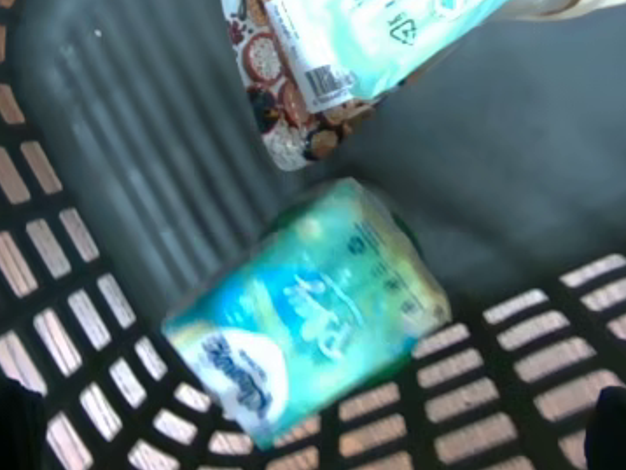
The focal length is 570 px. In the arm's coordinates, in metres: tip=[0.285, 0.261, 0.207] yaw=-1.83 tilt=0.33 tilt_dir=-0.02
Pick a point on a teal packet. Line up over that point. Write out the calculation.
Teal packet: at (315, 317)
Where the gripper would land: (323, 299)
Error right in the image ~ -0.003 m
Error up in the image ~ -0.005 m
Image right, in the arm's axes = (cos(yaw), sin(yaw)) = (cos(-1.83), sin(-1.83)) = (-0.256, -0.967)
Image up, in the arm's axes = (-sin(yaw), cos(yaw)) = (0.967, -0.256)
Move = error right * image right + error up * image up = -0.003 * (-0.256, -0.967) + (-0.005) * (0.967, -0.256) = (-0.004, 0.004) m
New position = tip + move = (0.285, 0.261) + (-0.004, 0.004) = (0.281, 0.265) m
Length of the move = sqrt((-0.004)**2 + 0.004**2) = 0.006 m
Lined up before moving (within 0.02 m)? 0.006 < 0.02, so yes
